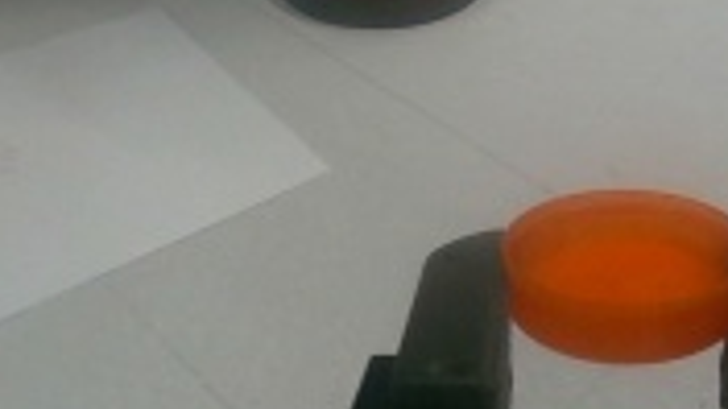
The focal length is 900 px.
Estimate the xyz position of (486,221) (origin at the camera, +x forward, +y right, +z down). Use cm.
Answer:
(21.2, 2.9, 0.4)

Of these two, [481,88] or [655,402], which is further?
[481,88]

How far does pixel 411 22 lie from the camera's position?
0.28 meters

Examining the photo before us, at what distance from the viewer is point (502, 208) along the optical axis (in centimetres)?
21.5

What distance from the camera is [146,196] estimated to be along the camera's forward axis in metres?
0.23

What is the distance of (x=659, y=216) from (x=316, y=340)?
0.10m

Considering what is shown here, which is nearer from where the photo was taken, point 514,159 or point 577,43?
point 514,159

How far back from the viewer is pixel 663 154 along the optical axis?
0.23 metres

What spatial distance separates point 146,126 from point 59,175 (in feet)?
0.09

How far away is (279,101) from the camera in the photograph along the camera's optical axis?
0.839 ft

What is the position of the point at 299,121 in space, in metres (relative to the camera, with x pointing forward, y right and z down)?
(0.249, -0.016, -0.022)

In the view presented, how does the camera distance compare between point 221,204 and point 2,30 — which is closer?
point 221,204

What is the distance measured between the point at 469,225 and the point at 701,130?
0.07 meters

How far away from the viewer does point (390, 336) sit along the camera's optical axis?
18.8 cm

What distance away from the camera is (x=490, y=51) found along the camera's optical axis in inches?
10.55

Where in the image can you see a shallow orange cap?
(626, 270)

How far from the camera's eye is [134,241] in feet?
0.72

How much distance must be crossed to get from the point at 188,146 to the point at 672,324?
176 millimetres
